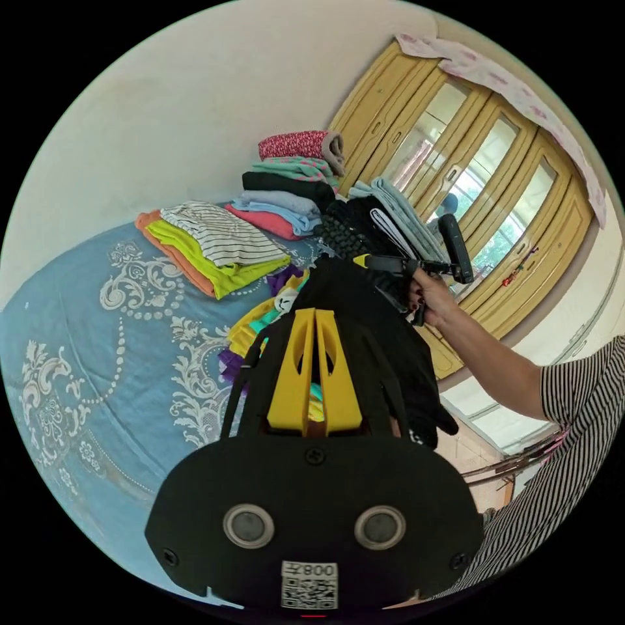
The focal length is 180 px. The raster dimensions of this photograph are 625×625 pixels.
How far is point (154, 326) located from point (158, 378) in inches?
4.63

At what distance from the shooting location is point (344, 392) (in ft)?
0.235

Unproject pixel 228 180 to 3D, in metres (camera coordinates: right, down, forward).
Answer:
(-0.392, -0.622, 0.639)

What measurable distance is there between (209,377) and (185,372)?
4.6 cm

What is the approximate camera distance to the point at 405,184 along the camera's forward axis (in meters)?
0.806

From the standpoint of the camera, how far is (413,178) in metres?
0.767

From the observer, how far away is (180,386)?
260 mm

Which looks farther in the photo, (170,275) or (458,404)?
(458,404)

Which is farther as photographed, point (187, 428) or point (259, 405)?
point (187, 428)

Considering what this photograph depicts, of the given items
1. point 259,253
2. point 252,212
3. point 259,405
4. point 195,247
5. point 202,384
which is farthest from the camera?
point 252,212

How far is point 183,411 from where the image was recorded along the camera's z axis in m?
0.239

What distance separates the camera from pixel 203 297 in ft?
1.306

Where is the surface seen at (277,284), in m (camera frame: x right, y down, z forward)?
(-0.108, -0.096, 0.520)

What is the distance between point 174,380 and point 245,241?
0.423 meters

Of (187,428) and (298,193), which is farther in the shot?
(298,193)

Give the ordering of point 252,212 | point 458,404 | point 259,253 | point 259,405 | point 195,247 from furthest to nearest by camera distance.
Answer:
point 458,404, point 252,212, point 259,253, point 195,247, point 259,405

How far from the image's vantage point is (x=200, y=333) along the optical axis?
0.342 meters

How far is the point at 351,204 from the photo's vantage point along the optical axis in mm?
528

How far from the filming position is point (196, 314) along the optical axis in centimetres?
36.3

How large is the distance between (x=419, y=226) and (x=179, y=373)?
68.2cm

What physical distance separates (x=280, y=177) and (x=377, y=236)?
470mm

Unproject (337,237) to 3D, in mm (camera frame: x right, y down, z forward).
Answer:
(77, -269, 579)

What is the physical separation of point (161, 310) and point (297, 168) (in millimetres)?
664
